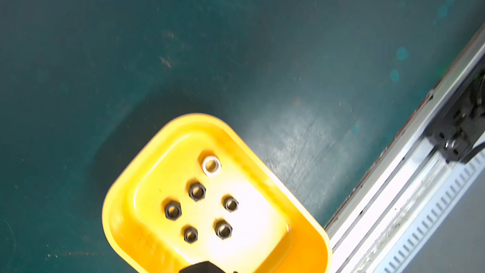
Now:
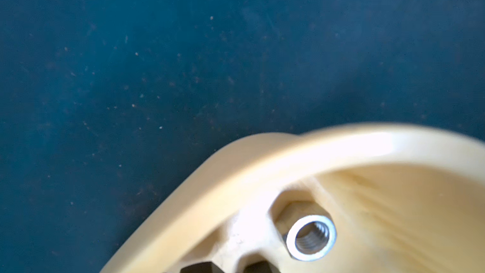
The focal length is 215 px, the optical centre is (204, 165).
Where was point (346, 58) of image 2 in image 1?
[220, 104]
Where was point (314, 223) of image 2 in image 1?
[214, 162]
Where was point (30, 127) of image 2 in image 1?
[108, 128]
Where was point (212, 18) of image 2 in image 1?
[172, 92]
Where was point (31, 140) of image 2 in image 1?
[108, 133]
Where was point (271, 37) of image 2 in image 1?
[193, 97]
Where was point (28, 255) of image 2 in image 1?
[99, 182]
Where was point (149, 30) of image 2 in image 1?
[152, 96]
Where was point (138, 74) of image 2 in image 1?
[148, 110]
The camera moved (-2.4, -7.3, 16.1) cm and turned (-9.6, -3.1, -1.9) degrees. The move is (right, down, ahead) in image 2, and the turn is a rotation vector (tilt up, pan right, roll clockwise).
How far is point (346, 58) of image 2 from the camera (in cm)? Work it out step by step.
Match in image 1: (220, 104)
Lens distortion: small, but non-square pixels can throw off triangulation
Estimated depth ≈ 9.2 cm
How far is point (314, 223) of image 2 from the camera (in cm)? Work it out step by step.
Match in image 1: (214, 162)
Lens distortion: small
Without the rotation = (214, 162) rotated by (9.6, 3.1, 1.9) degrees = (227, 126)
Shift in y = 126 - 223 = -97 px
Pixels from centre = 126 - 165 = -39 px
Depth = (focal length · move down - pixels from centre · move ahead) / shift = (215 · (-7.3) - (-39) · 16.1) / (-97) = (-1569.5 - (-627.9)) / (-97) = -941.6 / (-97) = 9.7 cm
